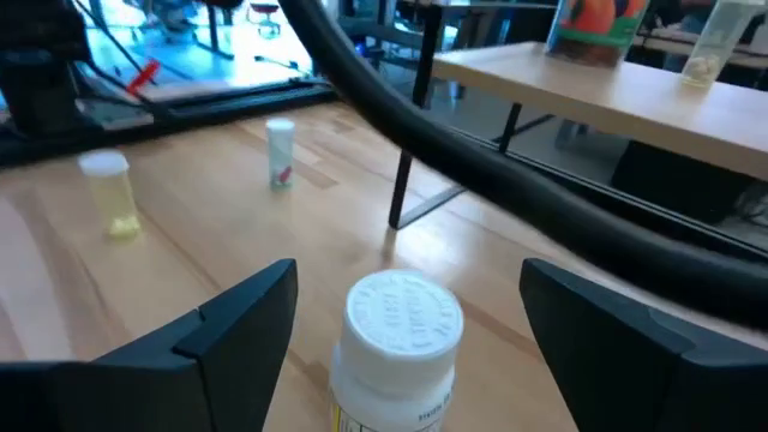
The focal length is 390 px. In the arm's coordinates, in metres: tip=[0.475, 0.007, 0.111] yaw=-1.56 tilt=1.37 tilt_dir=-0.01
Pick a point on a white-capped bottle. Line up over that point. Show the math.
White-capped bottle: at (394, 340)
Going straight down, the gripper lands at: (407, 346)
Gap right in the picture ≈ -0.005 m
Gap up in the picture ≈ 0.002 m
Picture right, in the arm's axes = (cos(yaw), sin(yaw)) = (cos(-1.56), sin(-1.56)) = (0.011, -1.000)
Picture up, in the arm's axes = (-sin(yaw), cos(yaw)) = (1.000, 0.011)
Move = gap right × picture right + gap up × picture up = -0.005 × (0.011, -1.000) + 0.002 × (1.000, 0.011) = (0.002, 0.005) m
New position = tip + move = (0.475, 0.007) + (0.002, 0.005) = (0.477, 0.012) m
Distance to move = √(0.002² + 0.005²) = 0.005 m
Lined up before the move (within 0.02 m)? 0.005 < 0.02, so yes
